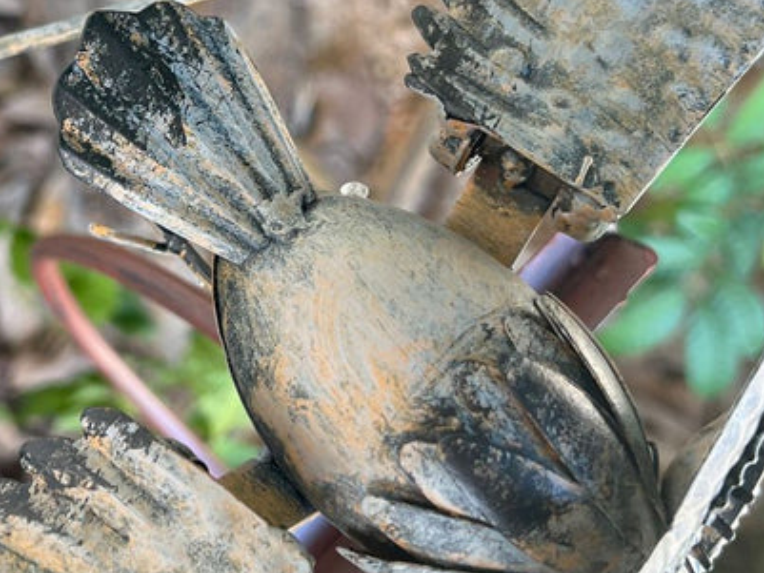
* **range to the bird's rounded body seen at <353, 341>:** 486mm
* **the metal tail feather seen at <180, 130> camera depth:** 504mm
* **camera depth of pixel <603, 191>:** 511mm
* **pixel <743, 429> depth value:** 441mm
